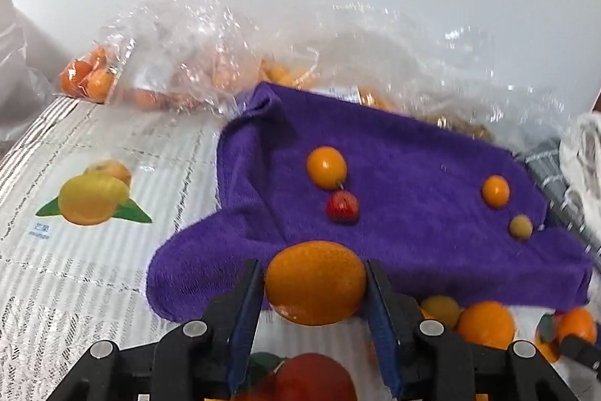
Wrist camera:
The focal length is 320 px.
1. Suppose the purple towel at column 416, row 176 gets flicked horizontally so it leaves the picture as soon as possible. Does it go right or left?
a) left
b) right
b)
2. If one person said the red fruit at column 341, row 206 is left of the small orange at column 494, row 190 and another said the small orange at column 494, row 190 is left of the red fruit at column 341, row 206, which claim would be right, the second claim or the first claim?
a) the second claim
b) the first claim
b)
3. Scanning sideways across the image, starting from which edge, left or right, would the small orange at column 494, row 190 turn up sooner?
a) right
b) left
a)
